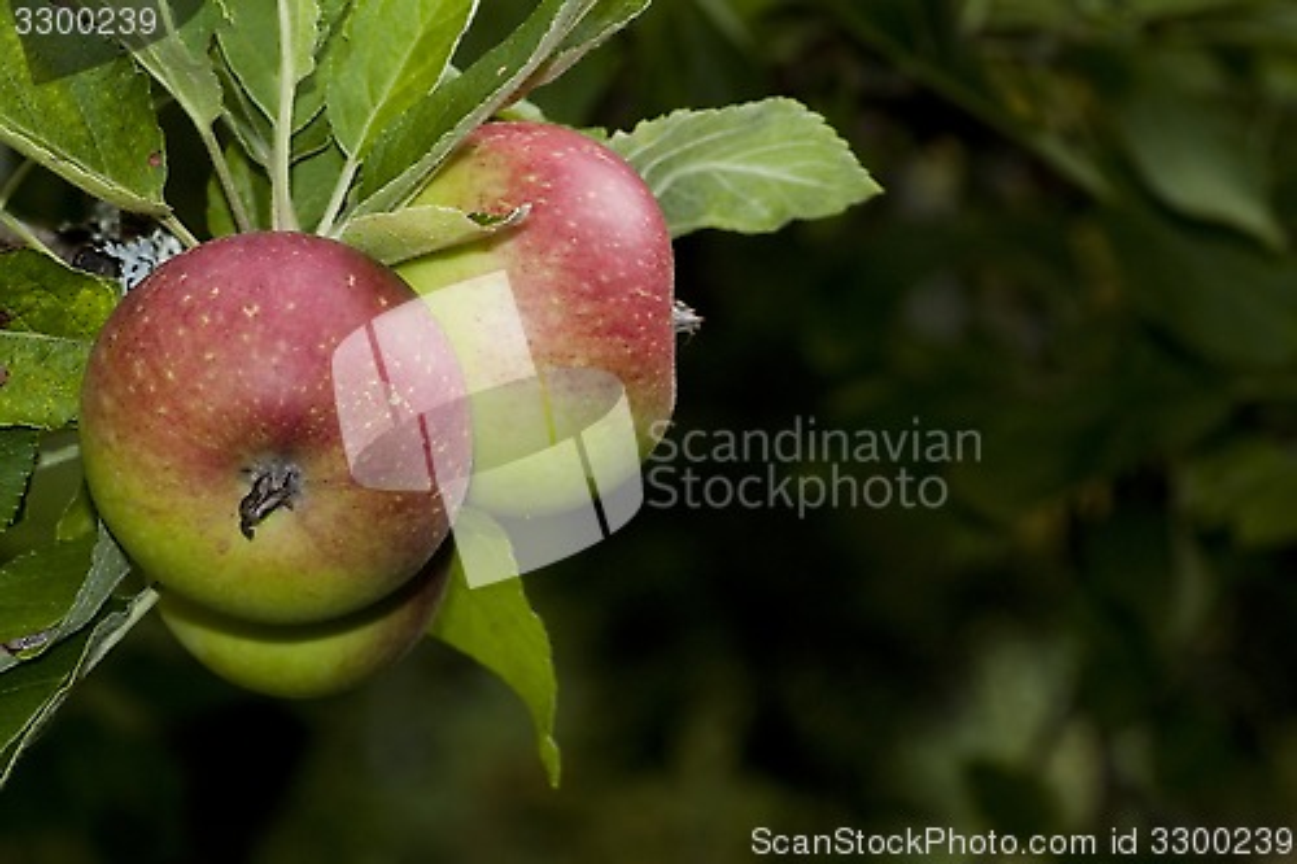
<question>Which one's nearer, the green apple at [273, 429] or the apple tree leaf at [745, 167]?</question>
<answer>the green apple</answer>
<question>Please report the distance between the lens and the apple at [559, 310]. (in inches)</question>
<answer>19.9 inches</answer>
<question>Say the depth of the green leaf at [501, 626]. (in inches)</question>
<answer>21.9 inches</answer>
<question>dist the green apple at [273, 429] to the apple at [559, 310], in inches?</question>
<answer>2.1 inches</answer>
